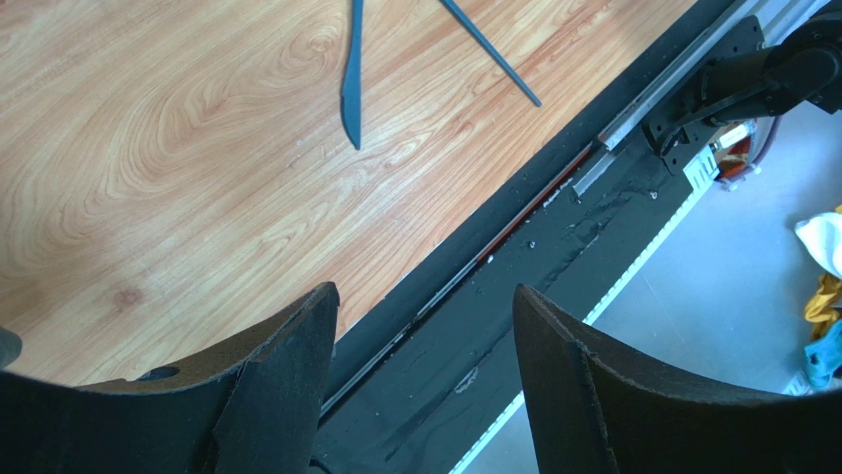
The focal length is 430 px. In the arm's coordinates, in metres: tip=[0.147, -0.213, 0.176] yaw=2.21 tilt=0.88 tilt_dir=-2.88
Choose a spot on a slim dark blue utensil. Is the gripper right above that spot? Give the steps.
Slim dark blue utensil: at (469, 27)
Spot straight below the gripper: (330, 249)
Offset right in the picture ≈ 0.106 m
Offset up in the picture ≈ 0.169 m
Picture right, in the arm's axes = (cos(yaw), sin(yaw)) = (cos(2.21), sin(2.21)) = (-0.597, 0.803)
Picture up, in the arm's axes = (-sin(yaw), cos(yaw)) = (-0.803, -0.597)
Move = offset right × picture right + offset up × picture up = 0.106 × (-0.597, 0.803) + 0.169 × (-0.803, -0.597) = (-0.199, -0.016) m
Goal = tip + move = (0.147, -0.213) + (-0.199, -0.016) = (-0.052, -0.229) m
Length of the move = √((-0.199)² + (-0.016)²) = 0.200 m
Lined up (within 0.02 m)? 0.200 ≥ 0.02, so no
